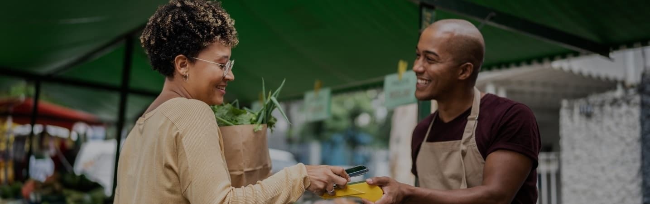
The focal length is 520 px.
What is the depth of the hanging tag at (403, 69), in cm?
358.0
